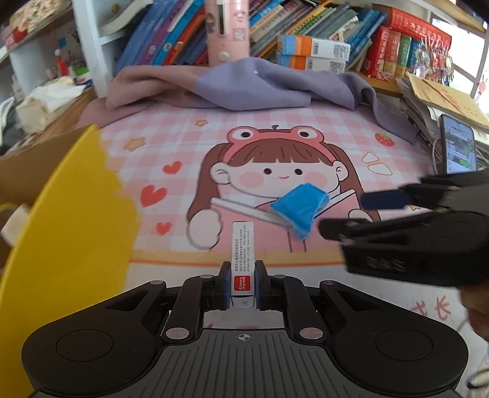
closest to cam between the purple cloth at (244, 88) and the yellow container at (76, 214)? The yellow container is closer to the camera.
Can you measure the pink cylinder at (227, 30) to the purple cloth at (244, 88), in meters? About 0.135 m apart.
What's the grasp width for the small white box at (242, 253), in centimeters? The small white box at (242, 253): about 1.4 cm.
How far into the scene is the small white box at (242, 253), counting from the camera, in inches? Maybe 5.4 in.
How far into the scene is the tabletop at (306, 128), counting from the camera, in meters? Roughly 0.327 m.
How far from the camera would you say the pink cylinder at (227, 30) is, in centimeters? 31.7 cm or so.
